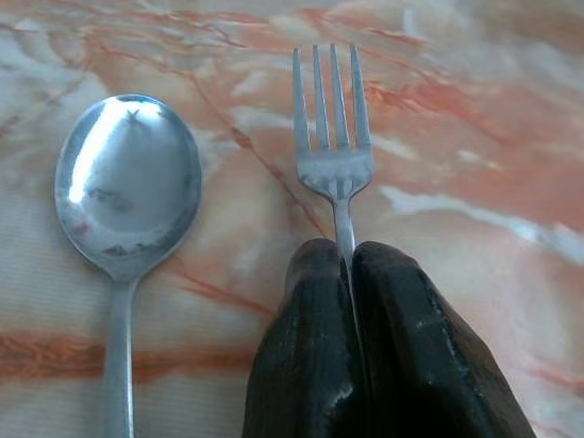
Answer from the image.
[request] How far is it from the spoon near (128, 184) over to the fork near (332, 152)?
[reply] About 64 millimeters
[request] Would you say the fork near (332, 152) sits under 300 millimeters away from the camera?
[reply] Yes
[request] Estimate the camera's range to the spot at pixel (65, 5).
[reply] About 213 millimeters
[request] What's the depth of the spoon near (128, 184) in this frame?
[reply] About 126 millimeters
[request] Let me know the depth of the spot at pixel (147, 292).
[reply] About 119 millimeters
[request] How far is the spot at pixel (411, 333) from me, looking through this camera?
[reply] About 63 millimeters
